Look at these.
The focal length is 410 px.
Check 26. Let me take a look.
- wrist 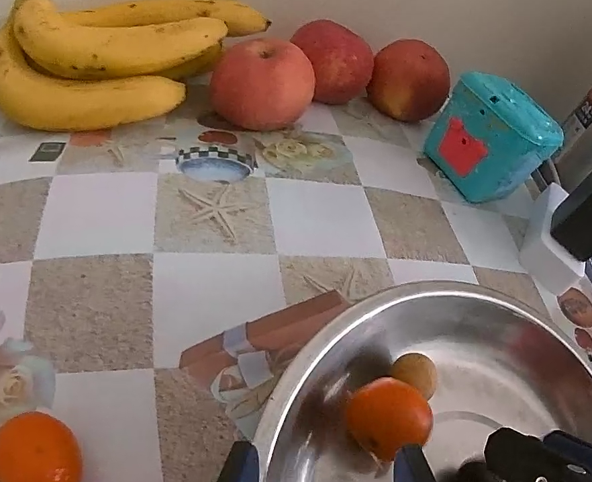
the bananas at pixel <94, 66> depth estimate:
23.0cm
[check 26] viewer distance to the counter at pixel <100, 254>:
19.4cm
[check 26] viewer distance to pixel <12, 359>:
15.0cm
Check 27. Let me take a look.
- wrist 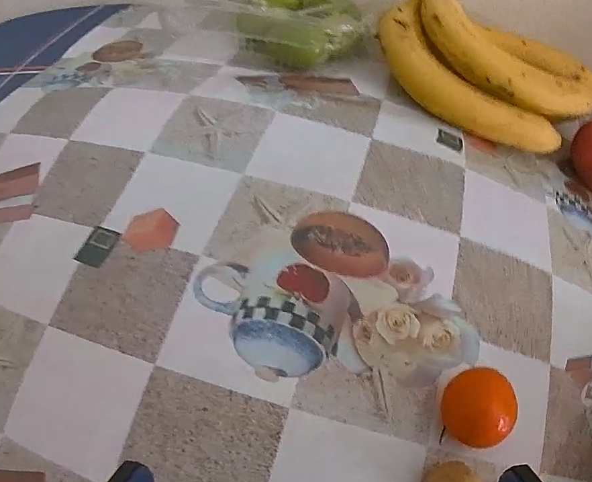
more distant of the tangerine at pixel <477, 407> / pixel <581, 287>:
pixel <581, 287>
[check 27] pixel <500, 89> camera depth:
26.6cm
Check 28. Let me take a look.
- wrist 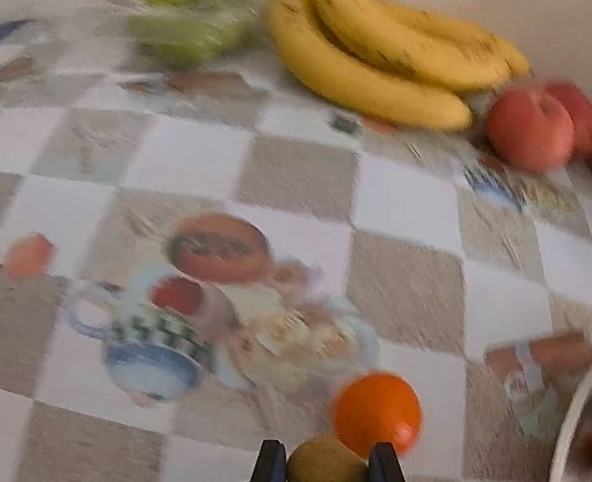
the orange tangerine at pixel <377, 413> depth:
13.7cm
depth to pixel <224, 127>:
25.3cm
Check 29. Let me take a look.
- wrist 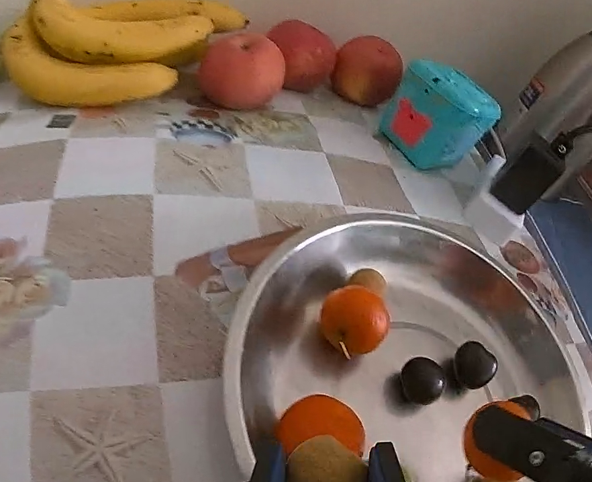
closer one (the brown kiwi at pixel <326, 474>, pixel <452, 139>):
the brown kiwi at pixel <326, 474>
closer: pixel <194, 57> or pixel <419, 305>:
pixel <419, 305>
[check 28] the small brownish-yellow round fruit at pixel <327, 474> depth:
10.4cm
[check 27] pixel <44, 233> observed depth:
21.4cm
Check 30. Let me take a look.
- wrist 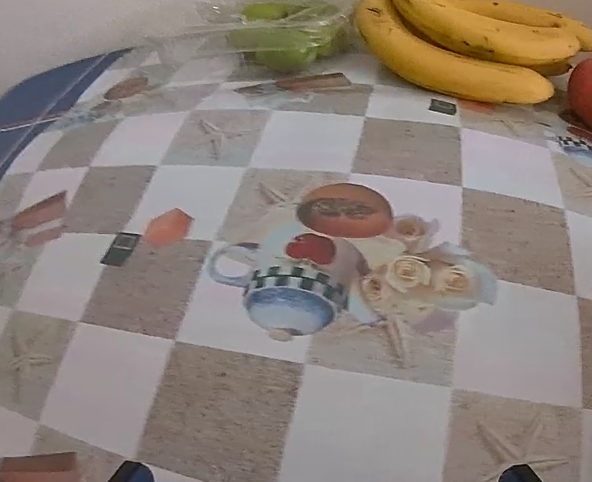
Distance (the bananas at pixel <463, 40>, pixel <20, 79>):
62.8cm
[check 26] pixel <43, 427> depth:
11.6cm
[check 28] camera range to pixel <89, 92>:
26.3cm
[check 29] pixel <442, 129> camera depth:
33.6cm
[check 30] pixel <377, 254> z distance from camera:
20.6cm
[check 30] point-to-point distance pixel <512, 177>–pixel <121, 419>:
25.6cm
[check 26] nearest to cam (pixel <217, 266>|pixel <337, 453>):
pixel <337, 453>
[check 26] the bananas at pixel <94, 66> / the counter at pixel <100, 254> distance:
13.2cm
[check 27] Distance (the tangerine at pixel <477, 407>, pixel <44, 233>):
24.6cm
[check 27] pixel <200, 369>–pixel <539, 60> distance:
34.0cm
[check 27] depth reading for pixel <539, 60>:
28.0cm
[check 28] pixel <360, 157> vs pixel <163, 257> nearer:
pixel <163, 257>
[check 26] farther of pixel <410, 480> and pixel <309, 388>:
pixel <309, 388>
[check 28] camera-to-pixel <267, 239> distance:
20.8cm
